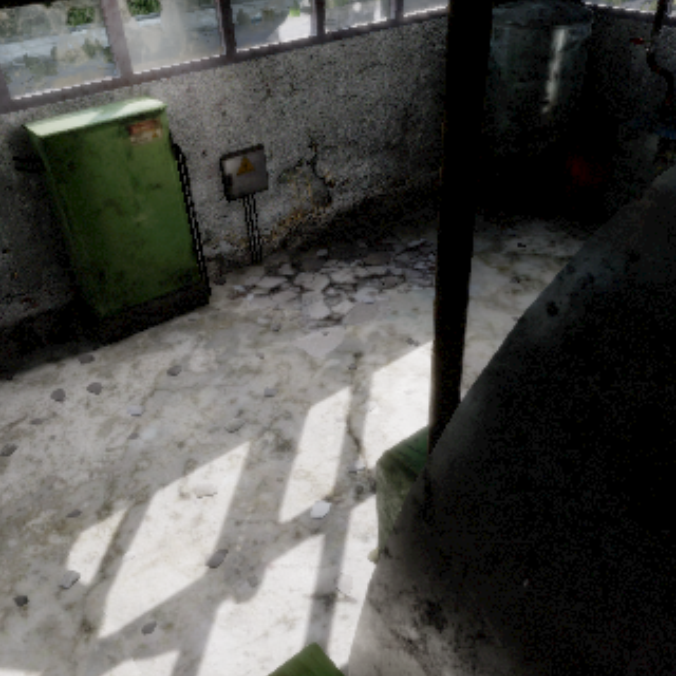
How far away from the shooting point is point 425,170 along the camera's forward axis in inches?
432

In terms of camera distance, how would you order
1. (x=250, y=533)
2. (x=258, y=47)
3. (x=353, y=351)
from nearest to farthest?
(x=250, y=533), (x=353, y=351), (x=258, y=47)

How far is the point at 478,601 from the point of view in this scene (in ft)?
6.60

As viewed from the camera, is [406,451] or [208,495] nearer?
[406,451]

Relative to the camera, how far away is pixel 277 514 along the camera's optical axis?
5910 mm

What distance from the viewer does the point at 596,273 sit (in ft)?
7.05

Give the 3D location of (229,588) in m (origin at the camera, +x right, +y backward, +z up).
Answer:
(-0.86, -5.32, -2.00)

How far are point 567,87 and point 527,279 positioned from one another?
2846mm

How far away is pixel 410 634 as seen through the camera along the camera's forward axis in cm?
220

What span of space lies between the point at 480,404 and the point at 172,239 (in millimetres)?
6570

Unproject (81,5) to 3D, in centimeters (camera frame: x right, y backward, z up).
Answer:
(-950, -2617, 1229)

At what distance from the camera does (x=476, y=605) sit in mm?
2016

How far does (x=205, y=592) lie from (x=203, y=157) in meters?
5.28

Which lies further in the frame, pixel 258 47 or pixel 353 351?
pixel 258 47

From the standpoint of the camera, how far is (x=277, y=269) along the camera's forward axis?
9416 mm

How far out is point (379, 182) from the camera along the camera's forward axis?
10449mm

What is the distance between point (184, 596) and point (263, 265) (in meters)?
5.25

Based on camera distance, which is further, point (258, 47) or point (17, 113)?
point (258, 47)

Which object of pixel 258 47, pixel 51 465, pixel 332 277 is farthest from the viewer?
pixel 332 277

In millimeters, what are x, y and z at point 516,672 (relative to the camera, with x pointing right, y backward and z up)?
(523, -1909, -981)

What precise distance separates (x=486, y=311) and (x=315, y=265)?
252 centimetres

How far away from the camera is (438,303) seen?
2543 millimetres

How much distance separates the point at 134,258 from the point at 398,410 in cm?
352
